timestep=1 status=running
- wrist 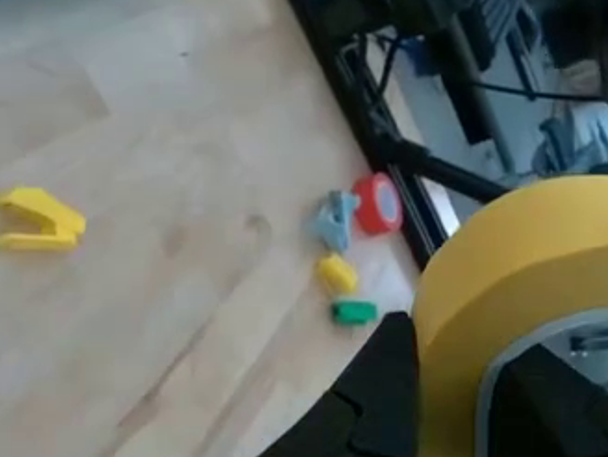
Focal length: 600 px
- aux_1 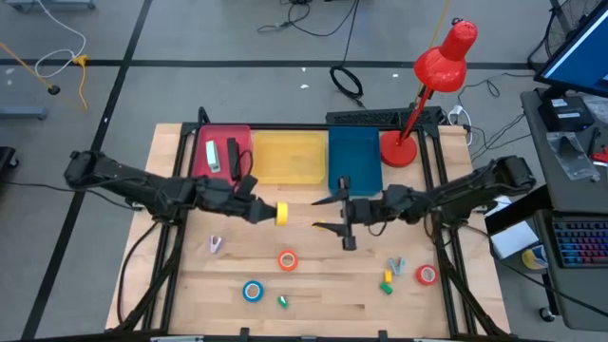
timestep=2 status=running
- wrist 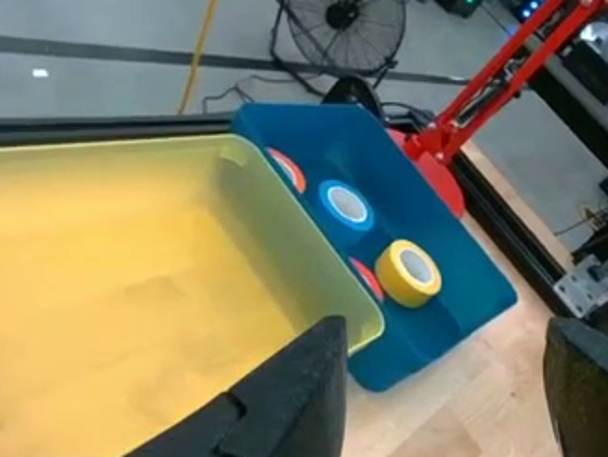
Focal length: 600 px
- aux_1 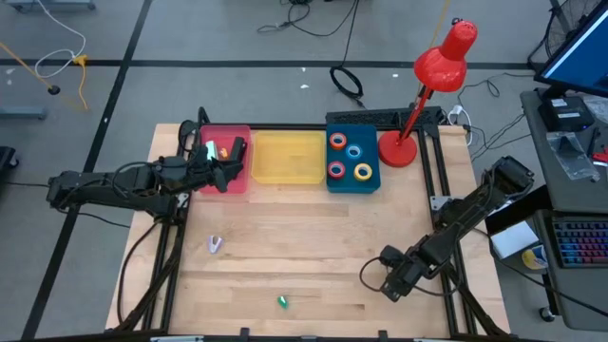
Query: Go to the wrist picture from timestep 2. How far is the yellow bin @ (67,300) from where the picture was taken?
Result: about 37.6 centimetres
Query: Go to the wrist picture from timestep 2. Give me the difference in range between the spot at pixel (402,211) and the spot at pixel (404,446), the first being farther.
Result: about 16.8 centimetres
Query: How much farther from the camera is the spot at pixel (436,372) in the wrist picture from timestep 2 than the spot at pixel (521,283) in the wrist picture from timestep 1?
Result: 43.1 centimetres
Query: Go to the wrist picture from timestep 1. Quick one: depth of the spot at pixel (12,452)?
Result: about 28.5 centimetres
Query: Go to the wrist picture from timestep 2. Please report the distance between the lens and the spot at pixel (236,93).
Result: about 237.3 centimetres
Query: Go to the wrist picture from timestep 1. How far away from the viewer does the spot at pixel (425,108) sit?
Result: about 80.9 centimetres
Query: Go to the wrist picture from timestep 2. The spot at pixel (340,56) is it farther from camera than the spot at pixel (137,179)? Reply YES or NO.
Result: YES
